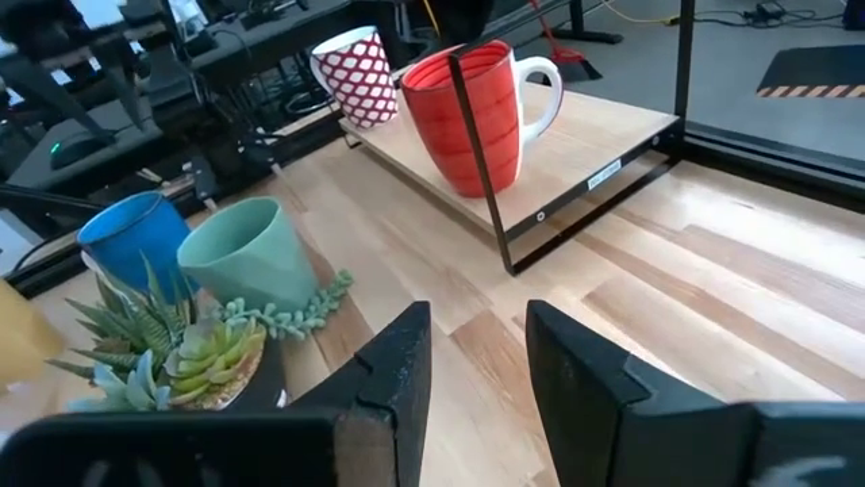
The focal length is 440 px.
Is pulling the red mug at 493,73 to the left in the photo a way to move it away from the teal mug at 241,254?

No.

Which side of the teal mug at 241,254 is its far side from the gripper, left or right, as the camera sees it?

Left.

